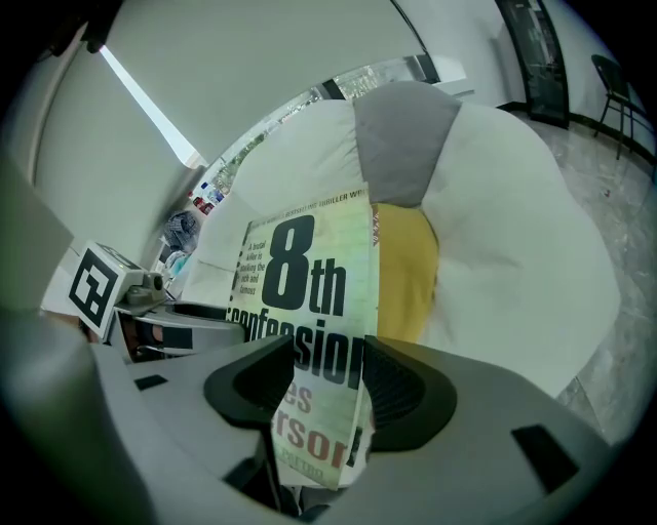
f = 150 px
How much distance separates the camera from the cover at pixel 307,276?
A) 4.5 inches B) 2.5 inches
A
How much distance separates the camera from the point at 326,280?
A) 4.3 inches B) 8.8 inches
A
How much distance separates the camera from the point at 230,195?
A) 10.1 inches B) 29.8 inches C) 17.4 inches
C
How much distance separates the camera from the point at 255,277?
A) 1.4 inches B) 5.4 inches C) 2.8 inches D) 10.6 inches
B
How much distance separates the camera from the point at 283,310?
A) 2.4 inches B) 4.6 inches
B
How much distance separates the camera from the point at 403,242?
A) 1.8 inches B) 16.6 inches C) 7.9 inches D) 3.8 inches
C
